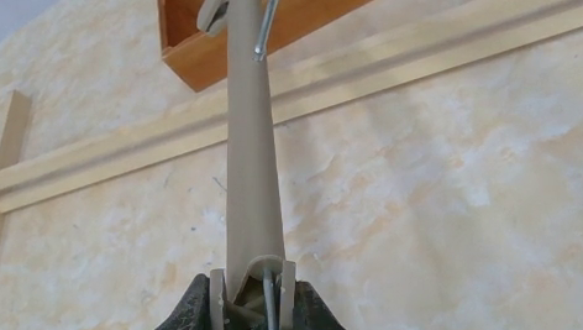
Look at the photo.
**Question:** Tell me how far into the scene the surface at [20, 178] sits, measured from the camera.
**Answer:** Approximately 18.3 in.

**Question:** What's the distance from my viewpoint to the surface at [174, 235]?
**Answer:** Its depth is about 15.9 in.

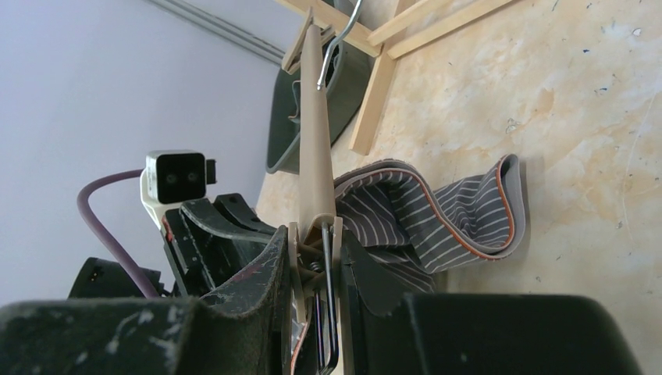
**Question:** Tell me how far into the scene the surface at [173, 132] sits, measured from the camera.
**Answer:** Approximately 31.0 in.

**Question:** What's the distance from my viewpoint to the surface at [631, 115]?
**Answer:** Its depth is about 7.2 in.

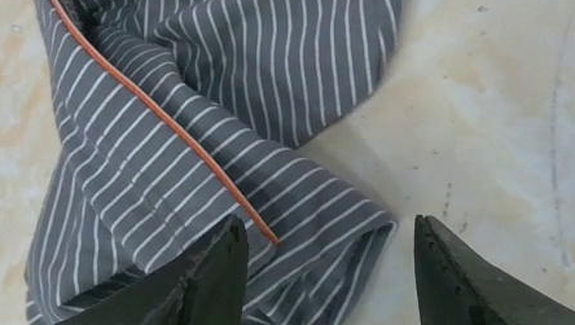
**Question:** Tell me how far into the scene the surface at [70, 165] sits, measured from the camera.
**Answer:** Approximately 8.1 in.

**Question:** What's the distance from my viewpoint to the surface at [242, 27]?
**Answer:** Its depth is about 8.6 in.

